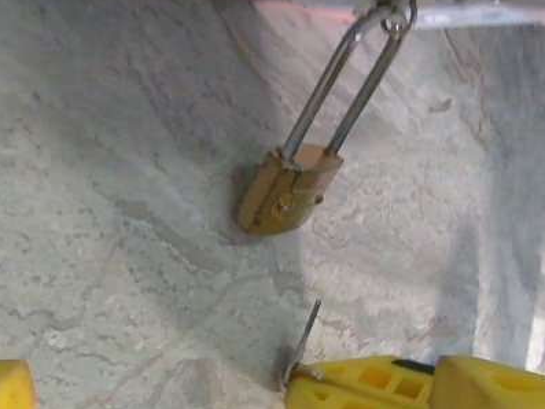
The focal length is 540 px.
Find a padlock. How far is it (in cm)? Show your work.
Position in the image: (295, 173)
Edge pixels: (265, 234), (387, 2)
Apparent size = sqrt((387 - 265)^2 + (234 - 2)^2) = 262 px
Physical size ≈ 7.2 cm
Distance from the camera = focal length * physical size / apparent size = 540 * 7.2 / 262 = 14.8 cm
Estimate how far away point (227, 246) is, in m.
0.168
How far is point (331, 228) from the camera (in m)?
0.207
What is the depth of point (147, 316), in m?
0.150
